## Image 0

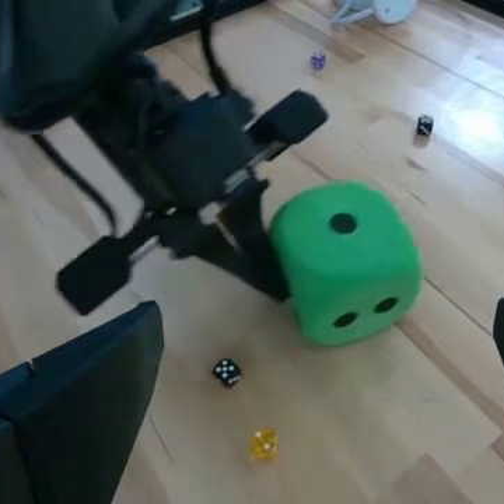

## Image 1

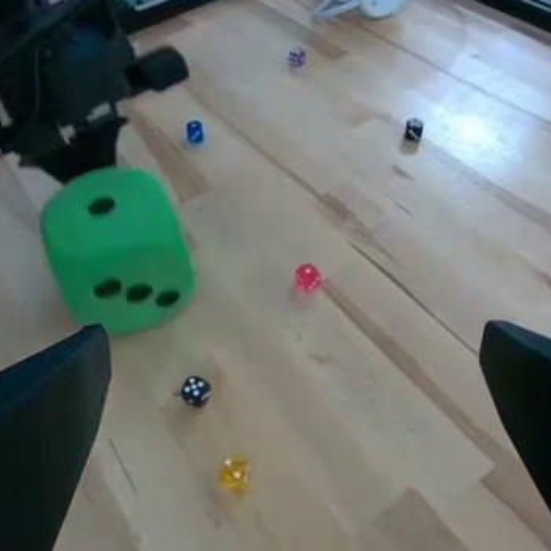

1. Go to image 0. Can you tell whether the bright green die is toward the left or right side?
right
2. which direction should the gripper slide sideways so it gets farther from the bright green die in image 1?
right
